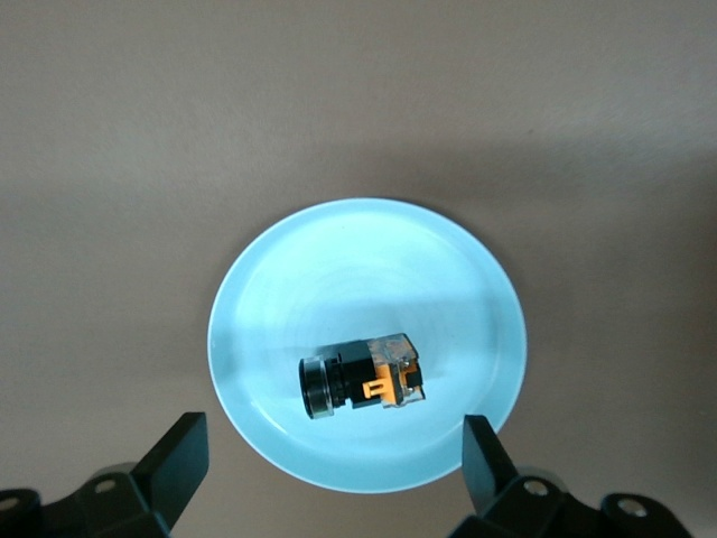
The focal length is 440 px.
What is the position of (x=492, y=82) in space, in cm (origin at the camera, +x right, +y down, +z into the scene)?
(7.1, -10.4, 23.4)

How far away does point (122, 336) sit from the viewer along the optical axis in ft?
0.903

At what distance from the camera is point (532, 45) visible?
230mm

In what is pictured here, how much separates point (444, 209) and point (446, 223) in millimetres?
20

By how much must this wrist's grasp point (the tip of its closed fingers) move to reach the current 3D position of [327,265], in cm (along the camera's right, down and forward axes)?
(-1.0, -6.7, 9.0)

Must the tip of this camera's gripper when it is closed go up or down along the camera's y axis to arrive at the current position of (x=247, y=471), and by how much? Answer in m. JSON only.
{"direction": "down", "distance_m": 0.074}

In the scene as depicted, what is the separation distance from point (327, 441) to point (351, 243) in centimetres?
13.3

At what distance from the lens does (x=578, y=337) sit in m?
0.269

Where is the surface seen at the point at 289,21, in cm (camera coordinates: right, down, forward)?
(-3.9, -13.4, 22.9)

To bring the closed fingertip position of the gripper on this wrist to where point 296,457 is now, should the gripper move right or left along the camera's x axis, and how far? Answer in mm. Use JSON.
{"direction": "left", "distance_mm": 32}

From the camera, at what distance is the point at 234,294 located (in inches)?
9.99

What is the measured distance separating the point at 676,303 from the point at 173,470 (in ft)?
0.934

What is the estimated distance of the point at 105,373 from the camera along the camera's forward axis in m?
0.282

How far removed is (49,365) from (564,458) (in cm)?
34.6

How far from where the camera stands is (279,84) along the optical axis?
237 mm

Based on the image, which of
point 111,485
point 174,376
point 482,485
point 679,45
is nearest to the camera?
point 111,485

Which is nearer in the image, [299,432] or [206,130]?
[206,130]

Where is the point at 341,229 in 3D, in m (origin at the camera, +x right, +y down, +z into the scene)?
(-0.012, -0.025, 0.245)

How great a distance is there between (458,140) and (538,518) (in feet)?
0.644

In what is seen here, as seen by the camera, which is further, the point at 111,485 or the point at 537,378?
the point at 537,378

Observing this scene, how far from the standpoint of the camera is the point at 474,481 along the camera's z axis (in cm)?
13.5

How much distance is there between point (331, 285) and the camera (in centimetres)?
25.8

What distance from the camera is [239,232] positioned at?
0.845 ft

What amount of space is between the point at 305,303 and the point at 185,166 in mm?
105

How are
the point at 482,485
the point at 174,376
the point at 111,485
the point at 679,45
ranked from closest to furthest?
the point at 111,485, the point at 482,485, the point at 679,45, the point at 174,376

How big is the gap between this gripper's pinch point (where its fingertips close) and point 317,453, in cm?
13.3
